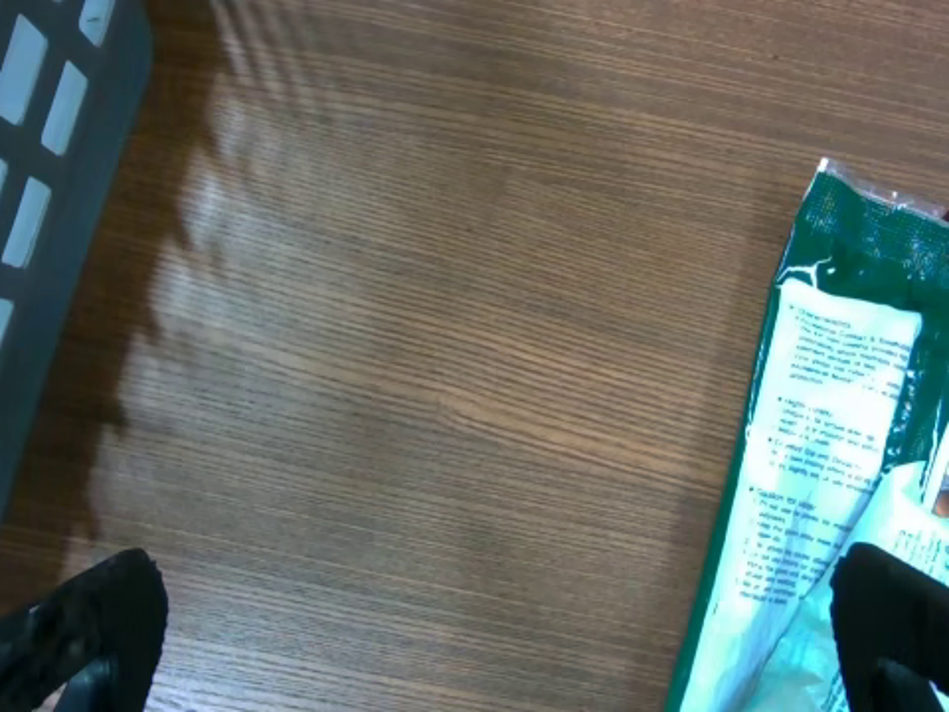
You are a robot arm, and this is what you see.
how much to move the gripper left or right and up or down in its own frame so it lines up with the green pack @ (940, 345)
162 mm to the right / 25 mm down.
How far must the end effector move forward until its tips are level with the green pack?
About 139 mm.
